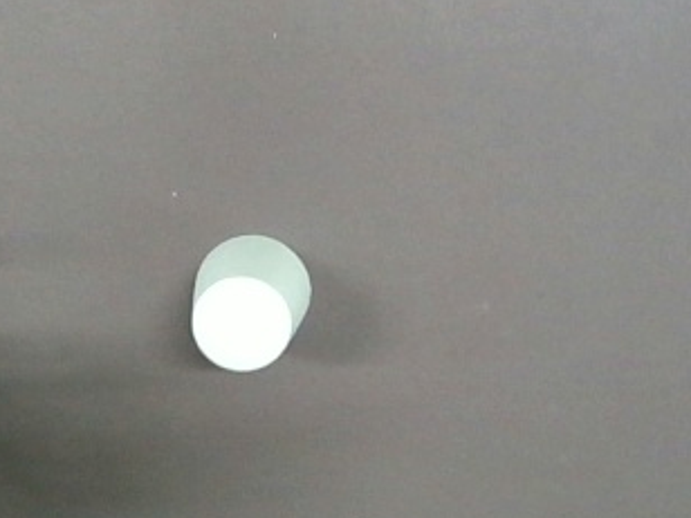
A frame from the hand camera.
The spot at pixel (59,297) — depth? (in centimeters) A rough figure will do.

Roughly 57 centimeters.

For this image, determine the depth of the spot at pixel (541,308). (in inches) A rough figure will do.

I'd estimate 23 inches.

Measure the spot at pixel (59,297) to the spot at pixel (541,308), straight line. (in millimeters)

Around 323 millimeters.

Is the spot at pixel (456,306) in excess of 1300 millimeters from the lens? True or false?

false

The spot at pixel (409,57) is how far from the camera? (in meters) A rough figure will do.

It's about 0.55 meters away.

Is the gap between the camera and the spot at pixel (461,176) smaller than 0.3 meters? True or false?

false

